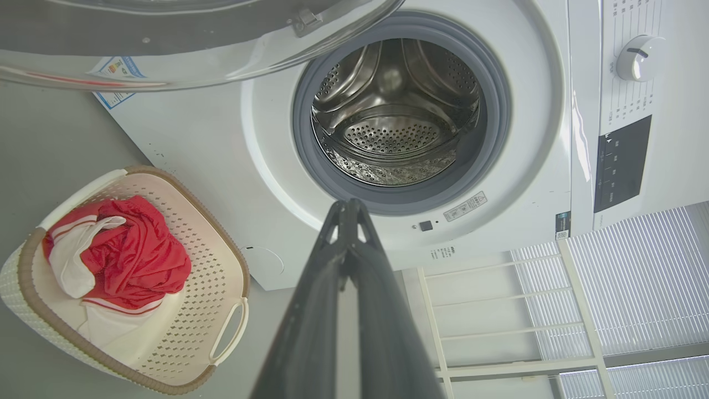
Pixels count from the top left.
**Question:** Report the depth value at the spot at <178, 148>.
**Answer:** 499 millimeters.

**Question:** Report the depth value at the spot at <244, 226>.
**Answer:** 593 millimeters.

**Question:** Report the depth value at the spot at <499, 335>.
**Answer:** 1680 millimeters.

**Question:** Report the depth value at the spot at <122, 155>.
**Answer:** 504 millimeters.

